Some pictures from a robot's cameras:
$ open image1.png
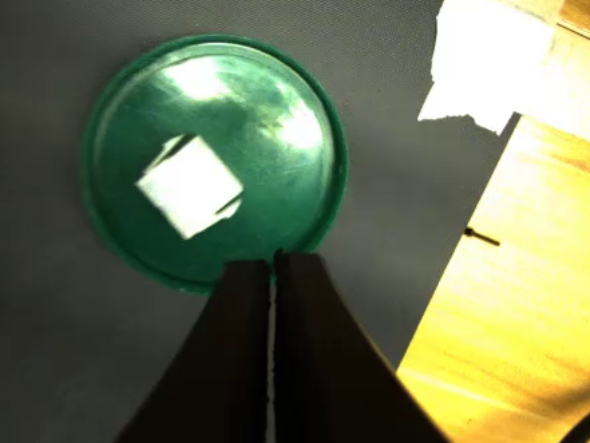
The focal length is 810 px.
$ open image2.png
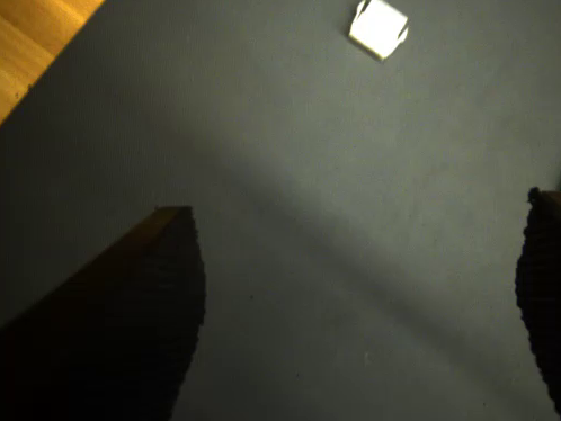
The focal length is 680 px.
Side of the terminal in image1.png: left.
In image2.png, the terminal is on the right.
